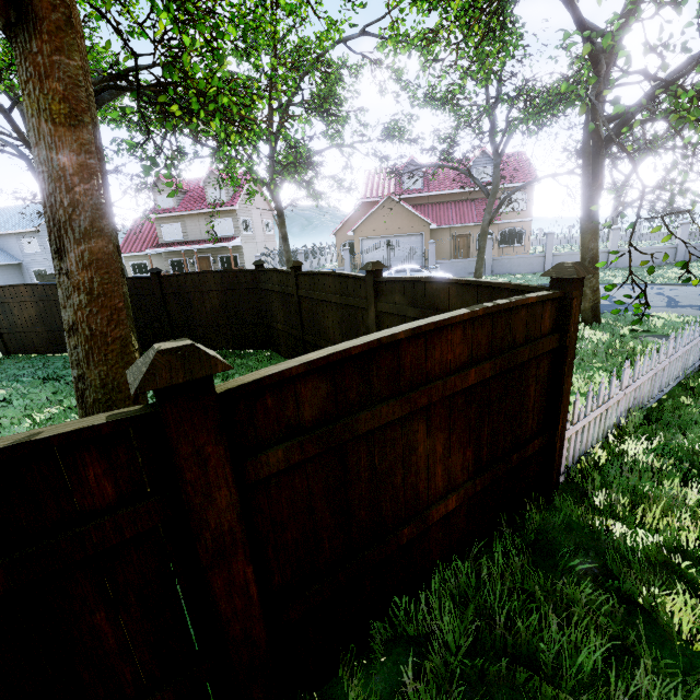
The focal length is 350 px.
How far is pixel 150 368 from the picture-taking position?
132cm

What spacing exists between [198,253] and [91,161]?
1260 inches

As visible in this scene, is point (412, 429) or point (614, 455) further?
point (614, 455)

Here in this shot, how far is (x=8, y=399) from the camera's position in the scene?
8.08m

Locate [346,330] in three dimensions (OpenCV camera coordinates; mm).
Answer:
(-72, -358, 6539)

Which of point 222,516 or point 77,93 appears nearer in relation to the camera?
point 222,516

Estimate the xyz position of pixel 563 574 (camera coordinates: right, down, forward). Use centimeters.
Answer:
(174, 183, 284)

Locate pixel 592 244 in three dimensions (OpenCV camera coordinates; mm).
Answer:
(6803, -2964, 9828)

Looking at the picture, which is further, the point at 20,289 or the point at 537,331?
the point at 20,289

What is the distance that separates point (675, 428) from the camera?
15.5ft

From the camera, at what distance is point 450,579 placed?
3.09 metres

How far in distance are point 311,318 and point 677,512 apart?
247 inches

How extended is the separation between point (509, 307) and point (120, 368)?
3233 mm

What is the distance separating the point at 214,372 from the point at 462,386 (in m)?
1.79

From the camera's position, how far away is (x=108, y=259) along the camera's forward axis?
9.36ft

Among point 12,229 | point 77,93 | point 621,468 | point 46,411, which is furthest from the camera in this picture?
point 12,229

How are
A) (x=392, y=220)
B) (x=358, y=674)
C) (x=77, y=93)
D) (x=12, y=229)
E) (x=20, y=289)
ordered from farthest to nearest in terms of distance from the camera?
(x=12, y=229), (x=392, y=220), (x=20, y=289), (x=77, y=93), (x=358, y=674)

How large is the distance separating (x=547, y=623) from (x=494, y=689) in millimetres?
552

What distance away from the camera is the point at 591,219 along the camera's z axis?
31.7 ft

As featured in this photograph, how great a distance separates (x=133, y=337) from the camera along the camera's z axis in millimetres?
3121

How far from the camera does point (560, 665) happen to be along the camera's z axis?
7.93 feet

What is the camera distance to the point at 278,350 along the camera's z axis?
32.4 feet

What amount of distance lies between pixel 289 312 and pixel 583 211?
8.54 metres
